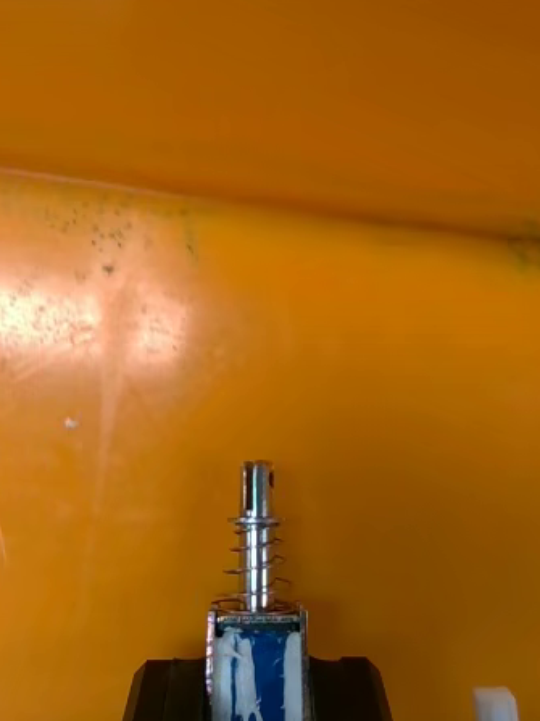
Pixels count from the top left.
The distance from the camera to the surface at [45, 281] is 4.5 in.
The surface at [518, 573] has a depth from the camera of 4.5 in.
Comparing the surface at [99, 692] with the surface at [50, 65], the object at greater depth is the surface at [99, 692].
